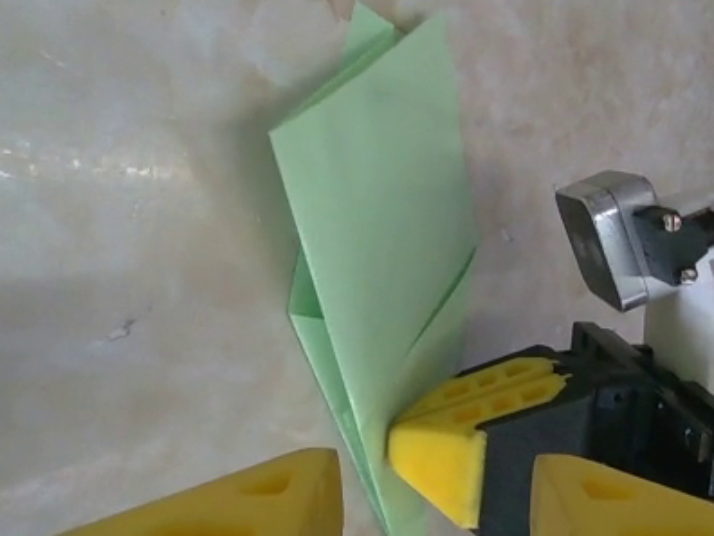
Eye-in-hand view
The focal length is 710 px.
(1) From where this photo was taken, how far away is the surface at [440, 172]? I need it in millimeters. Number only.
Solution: 261
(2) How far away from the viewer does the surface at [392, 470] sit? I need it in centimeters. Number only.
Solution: 25.5
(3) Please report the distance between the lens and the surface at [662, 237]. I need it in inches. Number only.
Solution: 8.1
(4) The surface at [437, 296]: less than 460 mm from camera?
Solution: yes
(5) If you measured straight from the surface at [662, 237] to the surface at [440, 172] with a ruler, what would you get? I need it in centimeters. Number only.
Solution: 8.6
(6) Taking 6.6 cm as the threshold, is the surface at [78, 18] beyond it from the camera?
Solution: yes
